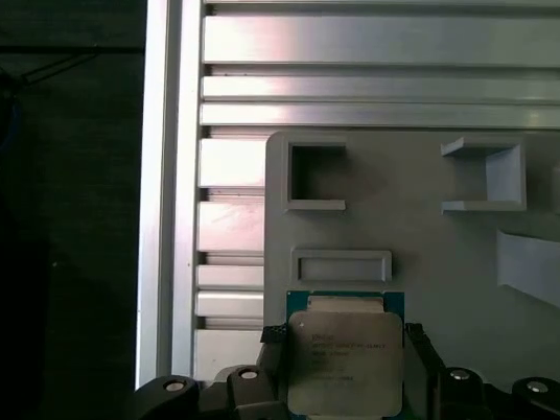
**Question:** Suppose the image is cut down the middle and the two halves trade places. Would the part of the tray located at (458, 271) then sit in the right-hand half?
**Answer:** no

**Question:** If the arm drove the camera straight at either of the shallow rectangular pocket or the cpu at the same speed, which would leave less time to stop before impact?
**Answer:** the cpu

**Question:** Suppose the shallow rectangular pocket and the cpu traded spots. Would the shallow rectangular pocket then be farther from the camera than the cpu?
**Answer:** no

